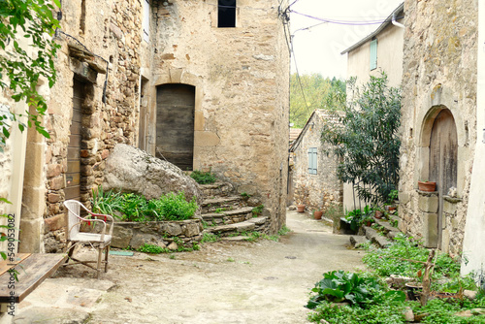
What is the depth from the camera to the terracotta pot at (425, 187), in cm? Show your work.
Edges: (417, 186), (436, 186)
Actual size parallel to the image plane ≈ 26.5 cm
Apparent size = 436 - 417 = 19 px
Focal length ≈ 410 px
Depth = focal length * actual size / apparent size = 410 * 26.5 / 19 = 571.8 cm
